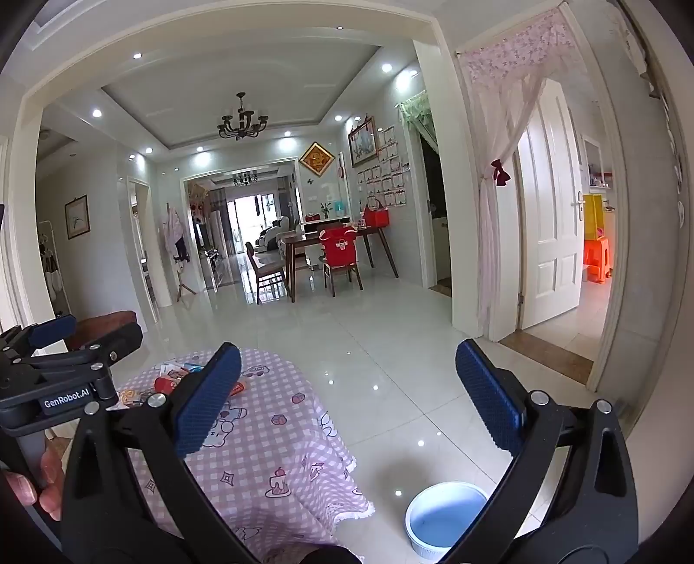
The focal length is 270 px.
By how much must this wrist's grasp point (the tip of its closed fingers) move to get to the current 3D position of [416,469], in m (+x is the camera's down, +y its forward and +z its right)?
(0.785, 0.711, 0.281)

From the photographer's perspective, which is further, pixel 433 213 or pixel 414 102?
pixel 433 213

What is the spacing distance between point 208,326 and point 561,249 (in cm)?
350.0

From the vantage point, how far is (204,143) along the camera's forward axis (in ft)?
11.958

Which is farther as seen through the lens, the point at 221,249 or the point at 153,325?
the point at 221,249

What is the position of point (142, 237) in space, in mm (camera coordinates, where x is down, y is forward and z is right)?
(-464, 3282, -3204)

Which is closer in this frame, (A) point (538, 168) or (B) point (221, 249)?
(A) point (538, 168)

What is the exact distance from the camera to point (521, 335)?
5.322 feet

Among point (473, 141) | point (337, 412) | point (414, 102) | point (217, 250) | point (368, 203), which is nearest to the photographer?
point (337, 412)

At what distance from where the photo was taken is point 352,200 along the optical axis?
4470 mm

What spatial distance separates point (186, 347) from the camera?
2.177 meters

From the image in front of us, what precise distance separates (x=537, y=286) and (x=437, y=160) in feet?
5.467

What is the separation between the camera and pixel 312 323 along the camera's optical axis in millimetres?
2459

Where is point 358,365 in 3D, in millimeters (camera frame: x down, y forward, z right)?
(646, 1703, 70)

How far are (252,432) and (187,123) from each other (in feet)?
13.025

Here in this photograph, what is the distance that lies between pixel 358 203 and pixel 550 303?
3216mm

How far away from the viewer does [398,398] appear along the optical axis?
1317 mm

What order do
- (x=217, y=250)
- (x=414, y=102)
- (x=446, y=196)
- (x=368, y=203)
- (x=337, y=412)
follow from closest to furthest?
1. (x=337, y=412)
2. (x=446, y=196)
3. (x=414, y=102)
4. (x=368, y=203)
5. (x=217, y=250)

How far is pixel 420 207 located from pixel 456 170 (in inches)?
46.94

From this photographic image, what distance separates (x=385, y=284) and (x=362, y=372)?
5.928ft

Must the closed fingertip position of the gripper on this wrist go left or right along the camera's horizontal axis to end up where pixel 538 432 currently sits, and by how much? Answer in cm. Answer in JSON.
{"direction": "right", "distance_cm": 5.1}

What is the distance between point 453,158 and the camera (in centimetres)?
161.0

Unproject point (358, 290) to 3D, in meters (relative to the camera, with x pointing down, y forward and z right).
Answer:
(0.275, 3.252, 0.138)

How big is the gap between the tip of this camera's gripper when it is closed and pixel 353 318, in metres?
2.387

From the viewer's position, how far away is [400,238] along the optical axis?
329.8cm

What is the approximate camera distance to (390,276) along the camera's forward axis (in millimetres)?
3624

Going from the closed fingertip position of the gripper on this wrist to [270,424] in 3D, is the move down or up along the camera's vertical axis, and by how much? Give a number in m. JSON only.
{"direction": "down", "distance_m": 0.235}
